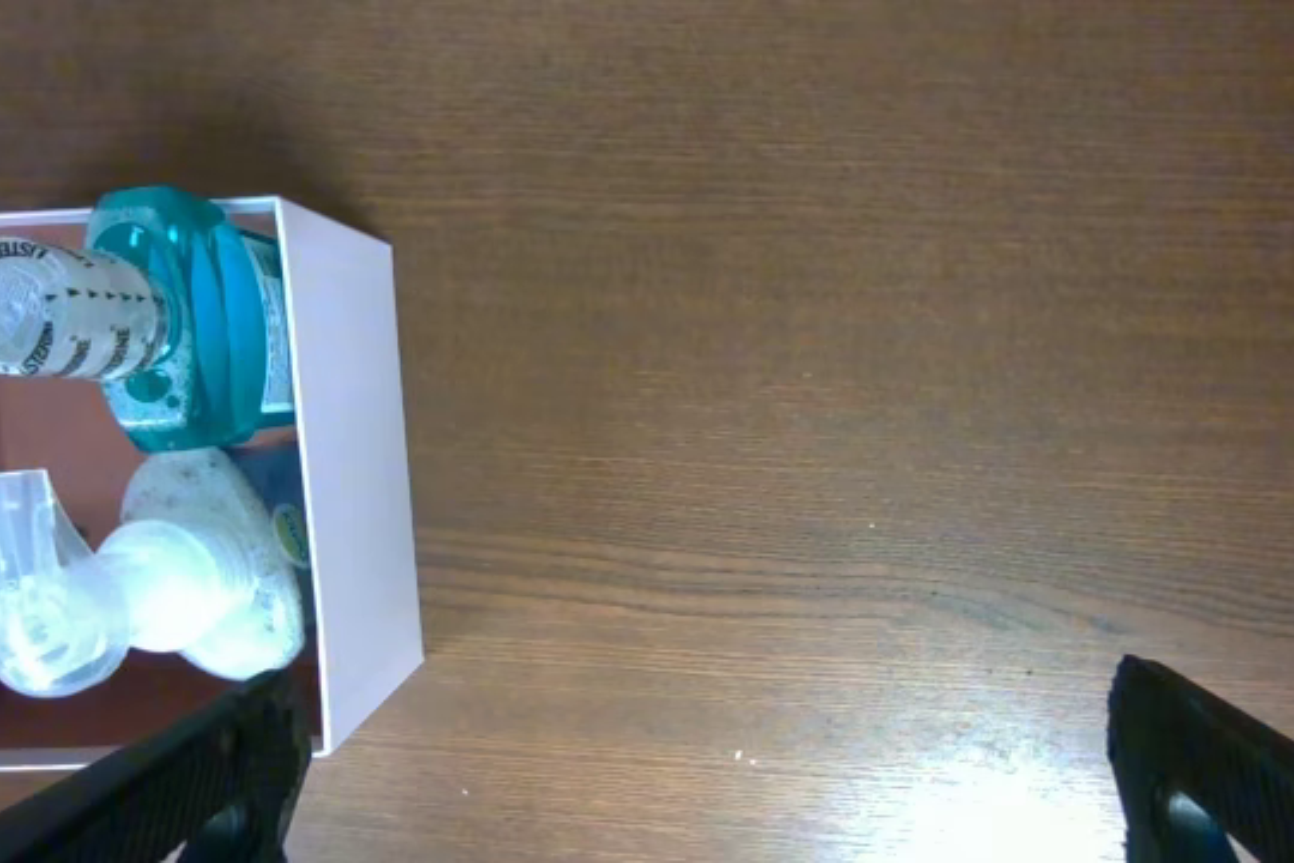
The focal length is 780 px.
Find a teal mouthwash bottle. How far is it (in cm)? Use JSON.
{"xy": [144, 312], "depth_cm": 19.9}
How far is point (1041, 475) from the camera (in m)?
0.343
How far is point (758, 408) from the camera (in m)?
0.345
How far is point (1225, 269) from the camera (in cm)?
33.5
